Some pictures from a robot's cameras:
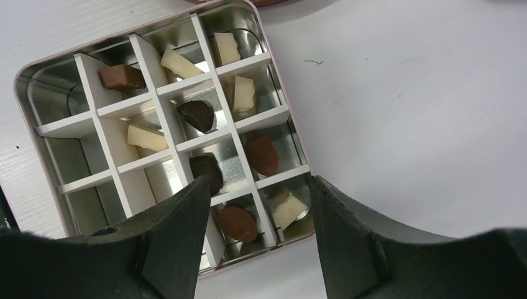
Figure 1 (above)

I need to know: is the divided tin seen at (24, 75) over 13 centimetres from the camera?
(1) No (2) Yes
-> (2)
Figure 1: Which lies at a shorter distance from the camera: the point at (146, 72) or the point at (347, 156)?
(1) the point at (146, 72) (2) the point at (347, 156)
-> (1)
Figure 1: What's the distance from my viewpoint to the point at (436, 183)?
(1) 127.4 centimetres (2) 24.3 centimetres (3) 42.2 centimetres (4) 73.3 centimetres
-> (2)
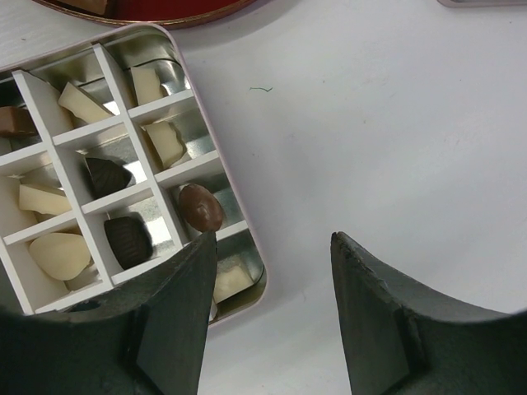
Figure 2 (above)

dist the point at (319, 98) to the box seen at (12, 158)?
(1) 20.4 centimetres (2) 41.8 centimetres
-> (1)
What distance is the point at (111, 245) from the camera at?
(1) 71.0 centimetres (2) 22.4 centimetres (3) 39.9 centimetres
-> (2)
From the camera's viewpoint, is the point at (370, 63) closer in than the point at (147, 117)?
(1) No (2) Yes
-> (1)
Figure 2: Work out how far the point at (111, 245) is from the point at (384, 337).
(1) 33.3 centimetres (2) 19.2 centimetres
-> (2)
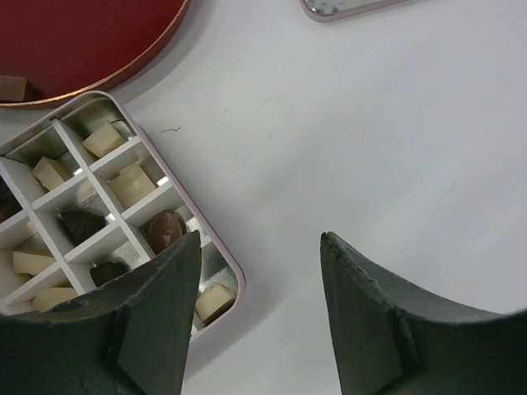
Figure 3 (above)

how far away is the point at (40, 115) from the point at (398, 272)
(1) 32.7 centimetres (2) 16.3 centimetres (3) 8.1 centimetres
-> (1)
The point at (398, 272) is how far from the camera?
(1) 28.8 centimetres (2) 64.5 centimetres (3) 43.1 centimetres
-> (1)
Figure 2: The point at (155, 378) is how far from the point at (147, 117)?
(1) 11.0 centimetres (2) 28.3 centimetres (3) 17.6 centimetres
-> (3)
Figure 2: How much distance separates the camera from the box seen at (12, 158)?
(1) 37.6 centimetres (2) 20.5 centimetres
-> (2)
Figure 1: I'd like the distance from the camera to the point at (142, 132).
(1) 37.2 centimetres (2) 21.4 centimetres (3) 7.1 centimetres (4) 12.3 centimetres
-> (2)
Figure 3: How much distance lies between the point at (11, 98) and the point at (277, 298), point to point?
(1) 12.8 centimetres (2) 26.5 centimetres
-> (2)
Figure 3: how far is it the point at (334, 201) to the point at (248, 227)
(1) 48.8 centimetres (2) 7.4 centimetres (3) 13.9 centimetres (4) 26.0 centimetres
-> (2)
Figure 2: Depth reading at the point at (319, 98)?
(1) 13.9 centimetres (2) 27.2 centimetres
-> (2)
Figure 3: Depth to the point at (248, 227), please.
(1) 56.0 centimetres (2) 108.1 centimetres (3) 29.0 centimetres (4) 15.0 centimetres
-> (3)
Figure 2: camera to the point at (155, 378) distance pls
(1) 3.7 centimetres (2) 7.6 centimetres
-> (2)
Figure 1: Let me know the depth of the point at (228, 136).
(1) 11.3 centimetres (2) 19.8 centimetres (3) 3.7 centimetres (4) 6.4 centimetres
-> (2)
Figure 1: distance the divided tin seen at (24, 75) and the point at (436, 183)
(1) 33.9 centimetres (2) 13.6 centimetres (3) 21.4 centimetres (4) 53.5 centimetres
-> (1)
